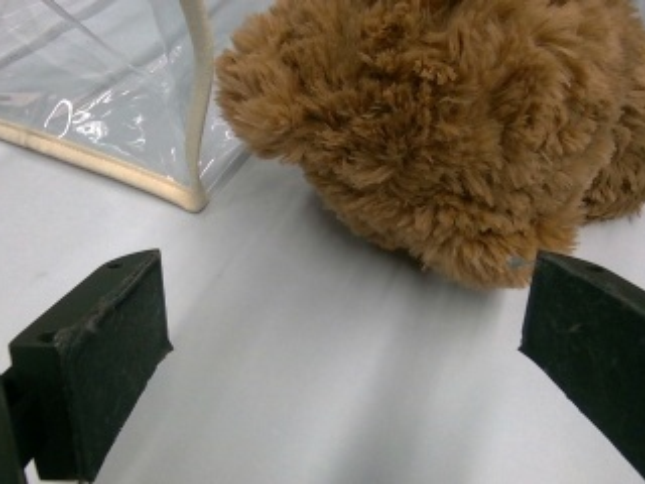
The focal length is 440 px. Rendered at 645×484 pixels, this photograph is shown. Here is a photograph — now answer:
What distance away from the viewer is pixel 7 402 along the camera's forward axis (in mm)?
60

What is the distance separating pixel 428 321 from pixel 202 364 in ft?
0.314

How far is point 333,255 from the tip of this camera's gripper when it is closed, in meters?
0.094

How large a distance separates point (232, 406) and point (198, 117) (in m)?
0.127

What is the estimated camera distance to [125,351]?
0.076m

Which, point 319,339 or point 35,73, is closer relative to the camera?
point 319,339

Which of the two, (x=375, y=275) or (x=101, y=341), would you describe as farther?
(x=375, y=275)

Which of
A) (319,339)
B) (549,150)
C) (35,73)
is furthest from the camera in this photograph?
(35,73)

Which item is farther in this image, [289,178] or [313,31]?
[289,178]

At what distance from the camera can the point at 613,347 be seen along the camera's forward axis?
0.253ft

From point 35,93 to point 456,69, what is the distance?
27.1 cm

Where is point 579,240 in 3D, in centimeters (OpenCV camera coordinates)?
(12.6, 0.0, 22.0)

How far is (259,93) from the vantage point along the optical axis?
0.151m

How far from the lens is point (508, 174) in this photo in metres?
0.130

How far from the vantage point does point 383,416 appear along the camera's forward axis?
16.5 cm

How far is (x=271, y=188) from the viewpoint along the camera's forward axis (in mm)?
232

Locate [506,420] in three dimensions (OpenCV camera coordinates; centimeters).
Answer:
(6.9, 6.7, 16.6)

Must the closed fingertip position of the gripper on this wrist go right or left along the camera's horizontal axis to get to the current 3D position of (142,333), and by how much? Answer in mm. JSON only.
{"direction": "left", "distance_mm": 40}

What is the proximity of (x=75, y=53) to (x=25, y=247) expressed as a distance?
17.1 cm

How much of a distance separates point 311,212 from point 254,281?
1.91 inches

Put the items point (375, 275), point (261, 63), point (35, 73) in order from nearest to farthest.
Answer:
point (261, 63)
point (375, 275)
point (35, 73)

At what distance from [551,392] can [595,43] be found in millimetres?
125

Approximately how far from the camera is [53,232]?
207mm

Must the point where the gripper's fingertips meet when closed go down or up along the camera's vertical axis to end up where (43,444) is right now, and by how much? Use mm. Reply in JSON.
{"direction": "down", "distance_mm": 23}

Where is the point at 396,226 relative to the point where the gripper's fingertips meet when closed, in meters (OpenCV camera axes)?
(0.020, -0.013, 0.040)

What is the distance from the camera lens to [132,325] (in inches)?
3.08

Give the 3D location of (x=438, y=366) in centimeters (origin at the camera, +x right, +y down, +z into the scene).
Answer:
(4.6, 5.0, 17.8)
